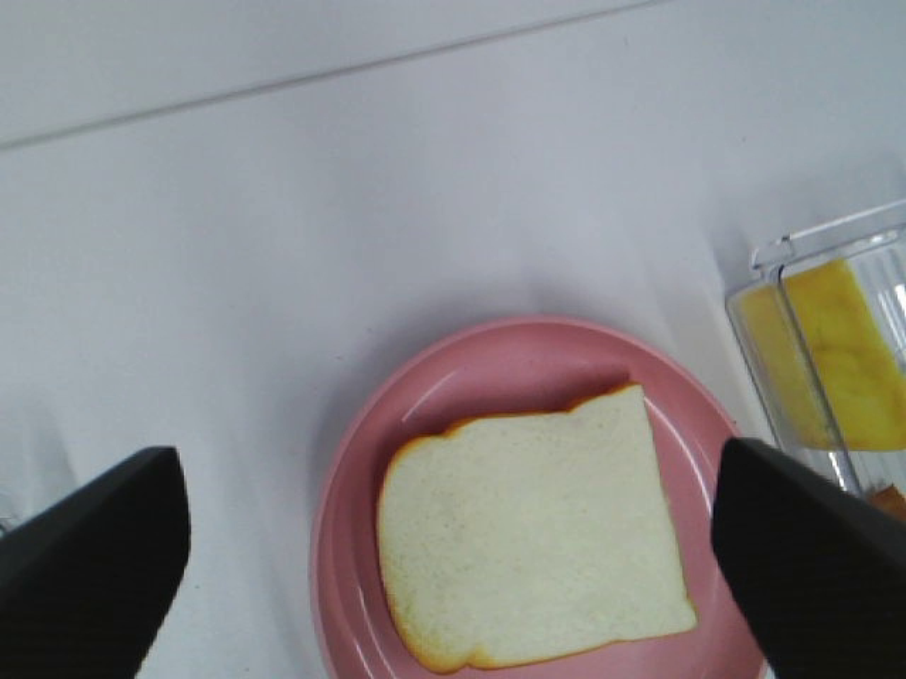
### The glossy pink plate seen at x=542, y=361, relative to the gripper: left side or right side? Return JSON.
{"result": "right"}

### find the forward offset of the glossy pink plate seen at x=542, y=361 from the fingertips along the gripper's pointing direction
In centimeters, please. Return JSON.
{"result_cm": 20.2}

